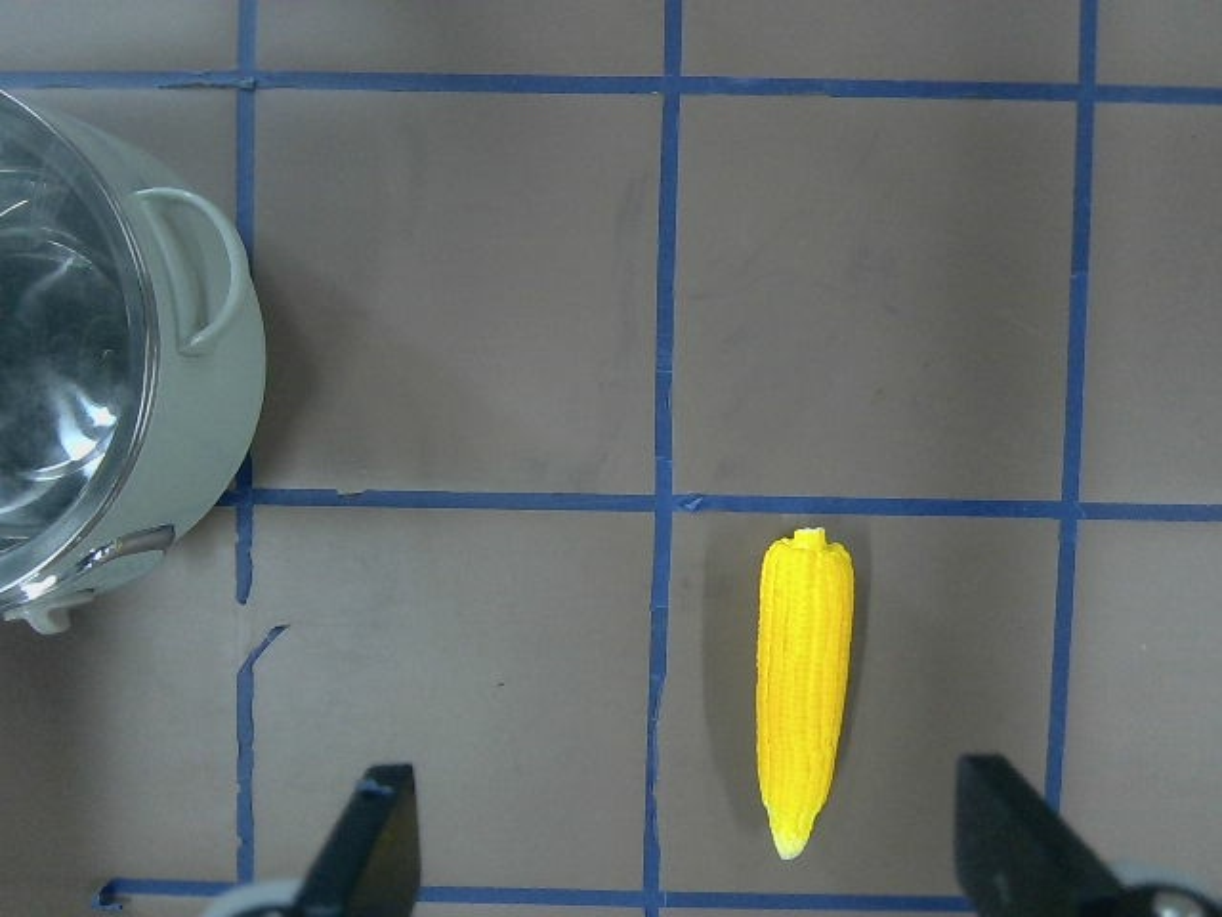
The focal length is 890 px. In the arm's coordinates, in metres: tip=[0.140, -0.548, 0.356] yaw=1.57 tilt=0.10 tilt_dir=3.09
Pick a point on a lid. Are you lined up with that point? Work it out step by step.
Lid: at (79, 354)
Going straight down, the gripper lands at: (639, 561)
Offset right in the picture: about -0.291 m
Offset up in the picture: about 0.121 m
Picture right, in the arm's axes = (cos(yaw), sin(yaw)) = (cos(1.57), sin(1.57)) = (0.001, 1.000)
Picture up, in the arm's axes = (-sin(yaw), cos(yaw)) = (-1.000, 0.001)
Move = offset right * picture right + offset up * picture up = -0.291 * (0.001, 1.000) + 0.121 * (-1.000, 0.001) = (-0.121, -0.291) m
New position = tip + move = (0.140, -0.548) + (-0.121, -0.291) = (0.019, -0.839) m
Length of the move = sqrt((-0.121)^2 + (-0.291)^2) = 0.315 m
Lined up (within 0.02 m)? 0.315 >= 0.02, so no
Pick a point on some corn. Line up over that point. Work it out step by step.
Corn: at (808, 572)
Going straight down, the gripper lands at: (639, 561)
Offset right in the picture: about 0.089 m
Offset up in the picture: about -0.003 m
Picture right, in the arm's axes = (cos(yaw), sin(yaw)) = (cos(1.57), sin(1.57)) = (0.001, 1.000)
Picture up, in the arm's axes = (-sin(yaw), cos(yaw)) = (-1.000, 0.001)
Move = offset right * picture right + offset up * picture up = 0.089 * (0.001, 1.000) + (-0.003) * (-1.000, 0.001) = (0.003, 0.089) m
New position = tip + move = (0.140, -0.548) + (0.003, 0.089) = (0.143, -0.459) m
Length of the move = sqrt(0.003^2 + 0.089^2) = 0.089 m
Already lined up (within 0.02 m)? 0.089 >= 0.02, so no
